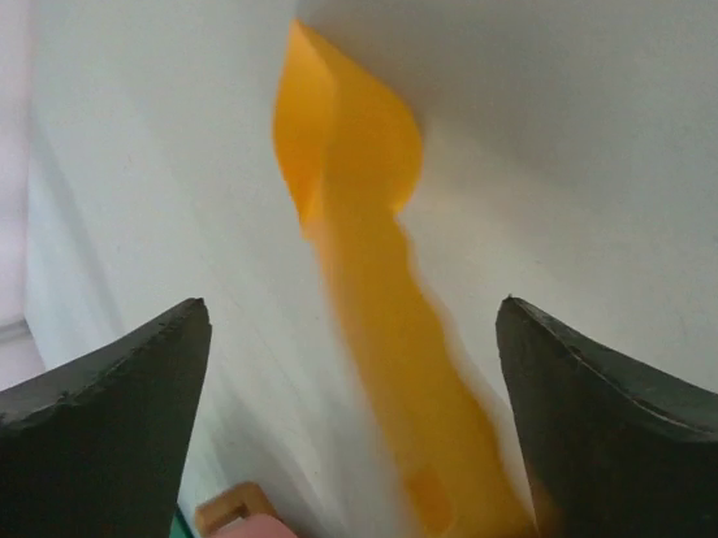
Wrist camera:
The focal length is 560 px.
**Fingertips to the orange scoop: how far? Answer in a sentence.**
The fingertips are 8.4 cm from the orange scoop.

